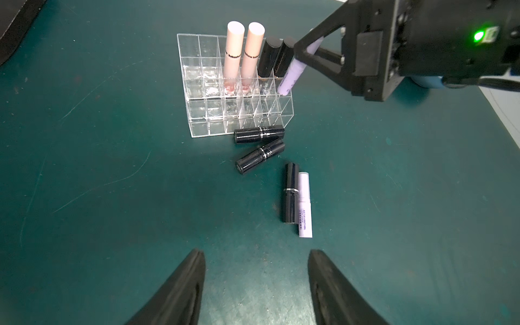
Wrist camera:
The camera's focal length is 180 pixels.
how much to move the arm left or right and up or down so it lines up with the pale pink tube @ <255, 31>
Left: 0.1 in / up: 4.5 in
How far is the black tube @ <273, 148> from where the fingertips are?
6.9 in
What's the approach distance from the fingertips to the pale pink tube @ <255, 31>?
6.8 in
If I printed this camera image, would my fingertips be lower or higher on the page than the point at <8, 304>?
Higher
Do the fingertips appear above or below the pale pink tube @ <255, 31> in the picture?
Below
